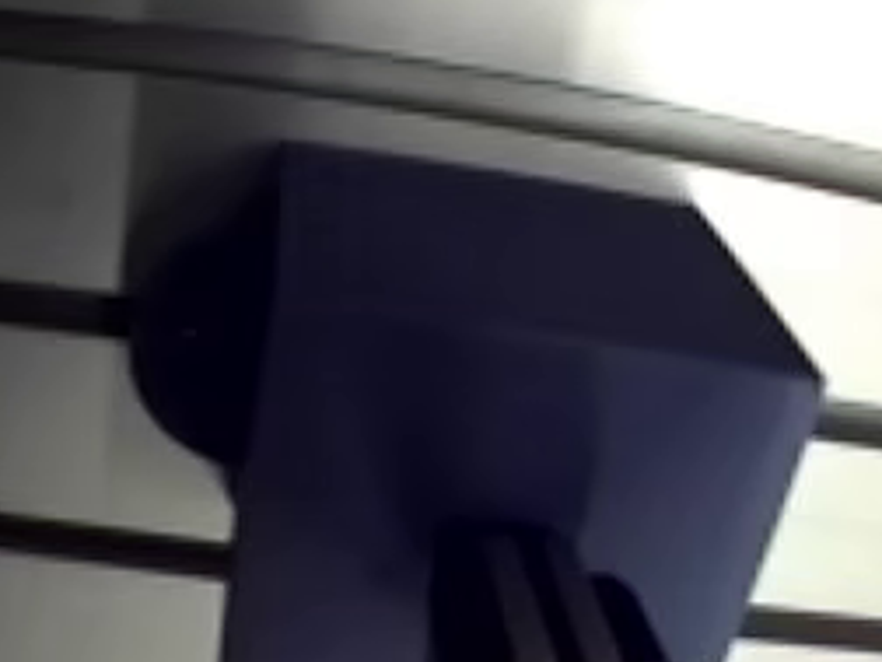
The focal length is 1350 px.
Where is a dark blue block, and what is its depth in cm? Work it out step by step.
Pixel: (537, 369)
Endpoints: (250, 445), (779, 506)
Size in the image = √((779 − 250)² + (506 − 445)²) = 533 px
Physical size ≈ 7.4 cm
Distance = focal length × physical size / size in the image = 1350 × 7.4 / 533 = 18.7 cm
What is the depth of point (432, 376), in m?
0.171
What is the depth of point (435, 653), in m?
0.161
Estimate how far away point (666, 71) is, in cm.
21.8
